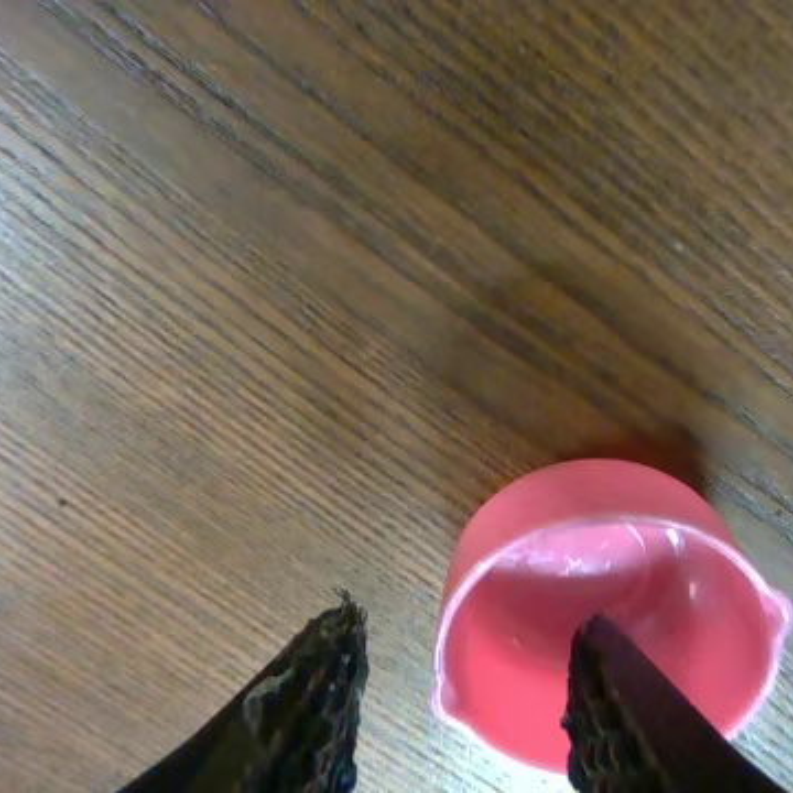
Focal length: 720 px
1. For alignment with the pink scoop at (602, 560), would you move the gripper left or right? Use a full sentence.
Relative to the gripper, the pink scoop at (602, 560) is on the right.
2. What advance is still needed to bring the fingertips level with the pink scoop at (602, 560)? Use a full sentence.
Only counting the approach direction, the pink scoop at (602, 560) is forward of the fingertip plane by 0.021 metres.
